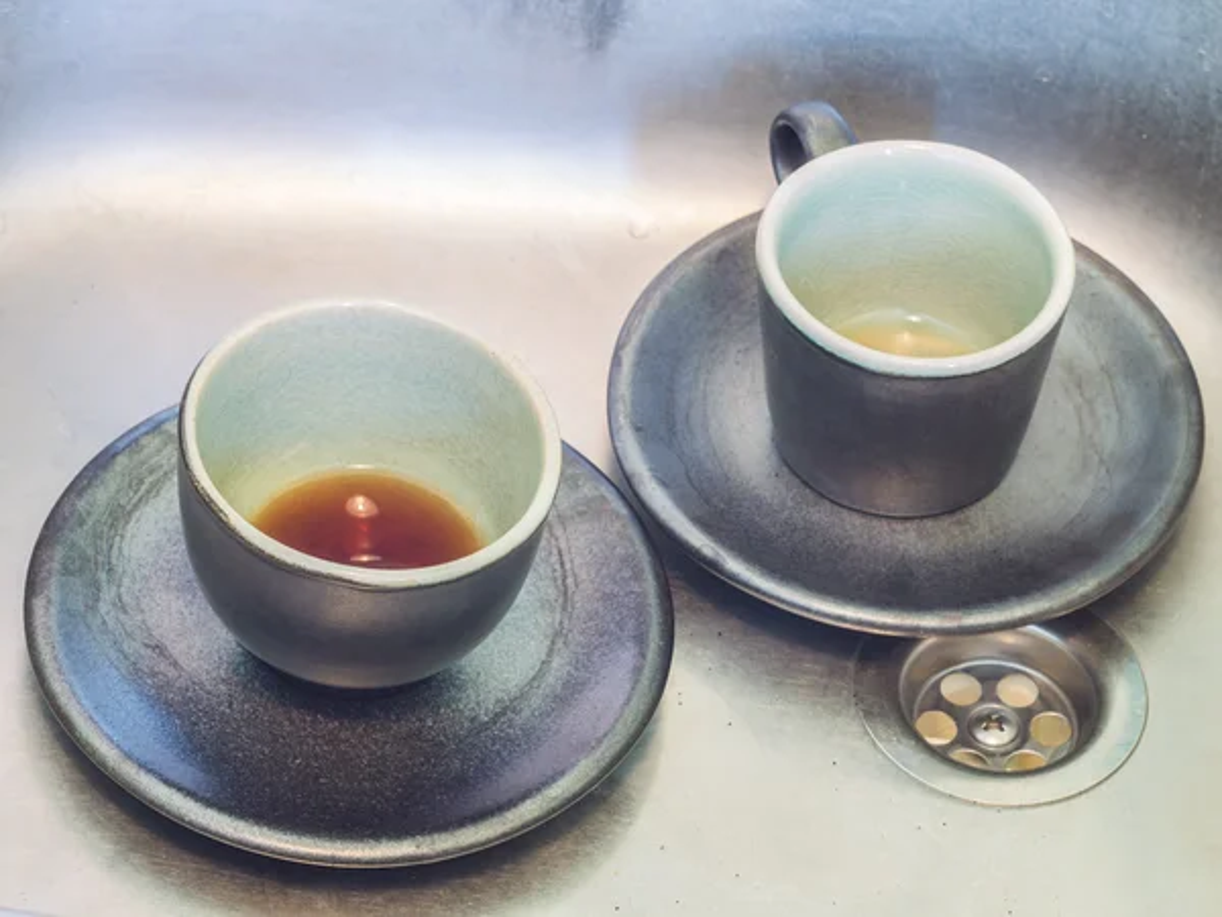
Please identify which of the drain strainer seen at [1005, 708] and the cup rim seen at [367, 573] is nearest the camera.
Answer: the cup rim
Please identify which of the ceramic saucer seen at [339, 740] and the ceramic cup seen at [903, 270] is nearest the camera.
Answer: the ceramic saucer
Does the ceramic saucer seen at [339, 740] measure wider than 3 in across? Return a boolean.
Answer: true
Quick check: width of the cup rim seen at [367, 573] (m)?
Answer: 0.077 m
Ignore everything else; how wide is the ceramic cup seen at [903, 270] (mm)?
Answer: 72 mm
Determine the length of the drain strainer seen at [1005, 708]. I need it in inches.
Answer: 2.6 in
